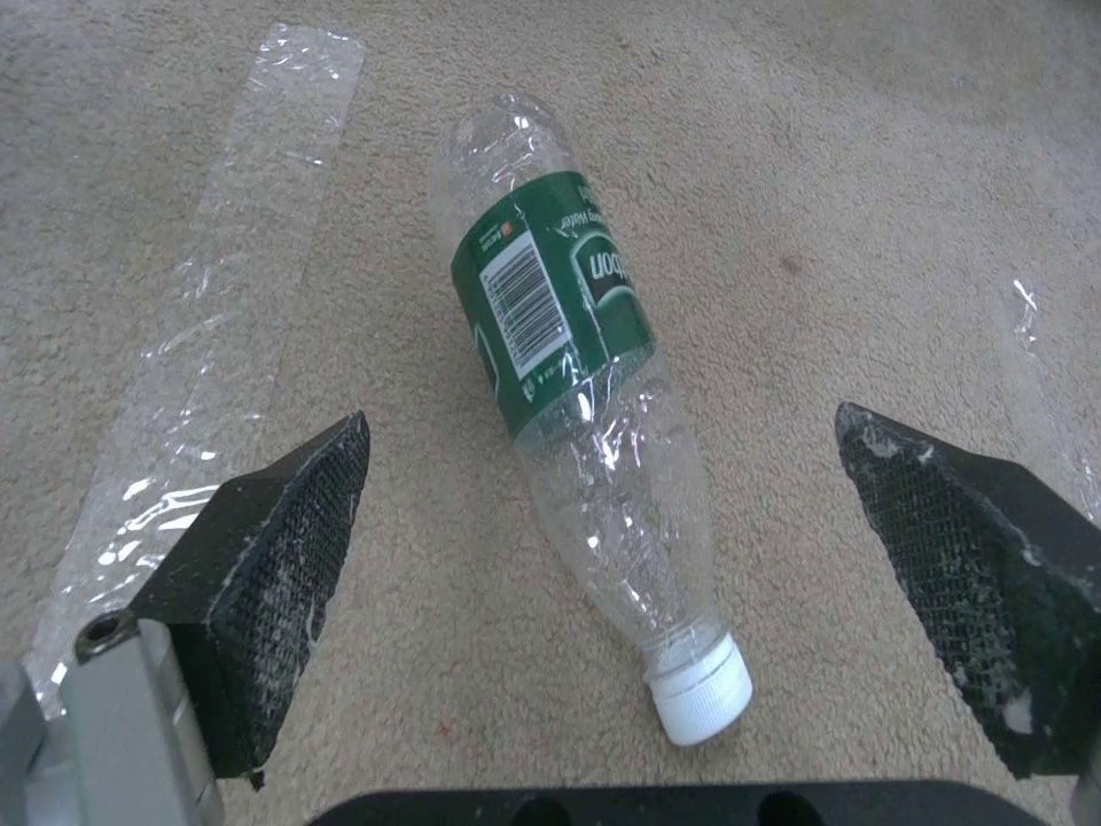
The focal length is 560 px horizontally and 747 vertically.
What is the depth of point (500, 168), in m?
0.19
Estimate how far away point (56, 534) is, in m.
0.18
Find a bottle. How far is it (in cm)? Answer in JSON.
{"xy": [563, 340], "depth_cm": 18.1}
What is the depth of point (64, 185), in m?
0.23
